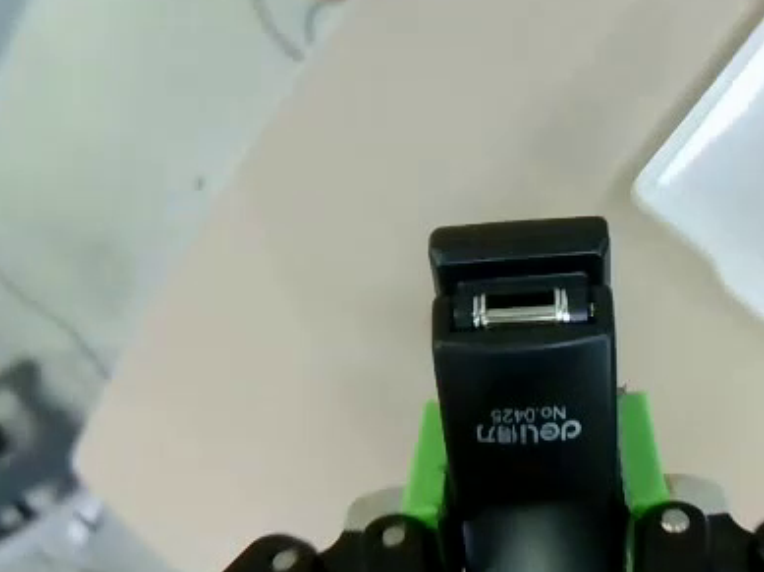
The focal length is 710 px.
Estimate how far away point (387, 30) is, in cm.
44.2
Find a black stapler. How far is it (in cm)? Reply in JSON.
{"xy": [525, 401], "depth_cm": 10.6}
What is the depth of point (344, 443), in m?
0.474
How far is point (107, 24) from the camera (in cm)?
142.4
